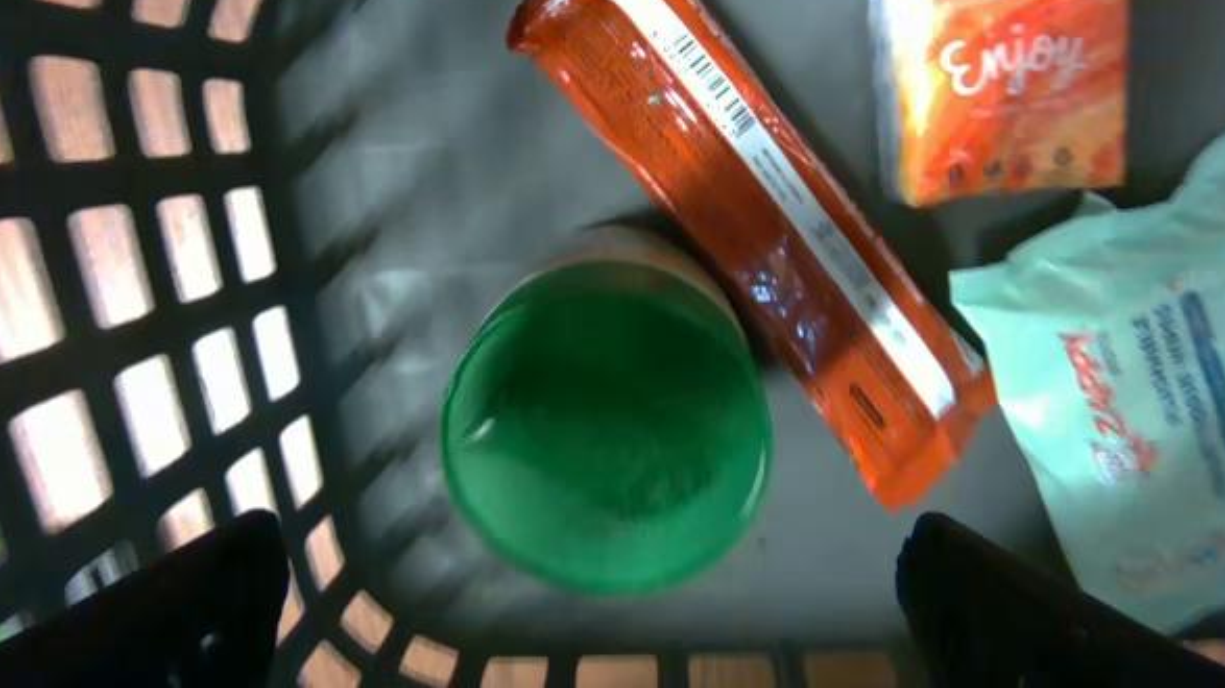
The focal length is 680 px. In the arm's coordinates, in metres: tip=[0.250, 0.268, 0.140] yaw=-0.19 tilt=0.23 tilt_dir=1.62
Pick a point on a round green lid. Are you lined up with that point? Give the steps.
Round green lid: at (608, 428)
Spot straight below the gripper: (592, 445)
Offset right in the image: about 0.002 m
Offset up in the image: about 0.004 m
Image right, in the arm's axes = (cos(yaw), sin(yaw)) = (cos(-0.19), sin(-0.19)) = (0.982, -0.189)
Image up, in the arm's axes = (-sin(yaw), cos(yaw)) = (0.189, 0.982)
Move = offset right * image right + offset up * image up = 0.002 * (0.982, -0.189) + 0.004 * (0.189, 0.982) = (0.003, 0.004) m
New position = tip + move = (0.250, 0.268) + (0.003, 0.004) = (0.253, 0.272) m
Length of the move = sqrt(0.003^2 + 0.004^2) = 0.005 m
Lined up (within 0.02 m)? 0.005 < 0.02, so yes
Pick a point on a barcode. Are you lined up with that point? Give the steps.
Barcode: at (698, 65)
Spot straight below the gripper: (592, 445)
Offset right in the image: about 0.023 m
Offset up in the image: about 0.077 m
Image right, in the arm's axes = (cos(yaw), sin(yaw)) = (cos(-0.19), sin(-0.19)) = (0.982, -0.189)
Image up, in the arm's axes = (-sin(yaw), cos(yaw)) = (0.189, 0.982)
Move = offset right * image right + offset up * image up = 0.023 * (0.982, -0.189) + 0.077 * (0.189, 0.982) = (0.037, 0.071) m
New position = tip + move = (0.250, 0.268) + (0.037, 0.071) = (0.287, 0.339) m
Length of the move = sqrt(0.037^2 + 0.071^2) = 0.080 m
Lined up (within 0.02 m)? 0.080 >= 0.02, so no
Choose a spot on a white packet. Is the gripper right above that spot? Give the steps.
White packet: at (1123, 428)
Spot straight below the gripper: (592, 445)
Offset right in the image: about 0.141 m
Offset up in the image: about -0.017 m (as if seen from straight overhead; perspective puts the point's pixel above the landing spot)
Image right, in the arm's axes = (cos(yaw), sin(yaw)) = (cos(-0.19), sin(-0.19)) = (0.982, -0.189)
Image up, in the arm's axes = (-sin(yaw), cos(yaw)) = (0.189, 0.982)
Move = offset right * image right + offset up * image up = 0.141 * (0.982, -0.189) + (-0.017) * (0.189, 0.982) = (0.135, -0.043) m
New position = tip + move = (0.250, 0.268) + (0.135, -0.043) = (0.385, 0.225) m
Length of the move = sqrt(0.135^2 + (-0.043)^2) = 0.142 m
Lined up (within 0.02 m)? 0.142 >= 0.02, so no
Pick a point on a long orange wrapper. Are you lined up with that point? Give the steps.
Long orange wrapper: at (771, 219)
Spot straight below the gripper: (592, 445)
Offset right in the image: about 0.044 m
Offset up in the image: about 0.037 m
Image right, in the arm's axes = (cos(yaw), sin(yaw)) = (cos(-0.19), sin(-0.19)) = (0.982, -0.189)
Image up, in the arm's axes = (-sin(yaw), cos(yaw)) = (0.189, 0.982)
Move = offset right * image right + offset up * image up = 0.044 * (0.982, -0.189) + 0.037 * (0.189, 0.982) = (0.050, 0.028) m
New position = tip + move = (0.250, 0.268) + (0.050, 0.028) = (0.300, 0.296) m
Length of the move = sqrt(0.050^2 + 0.028^2) = 0.057 m
Lined up (within 0.02 m)? 0.057 >= 0.02, so no
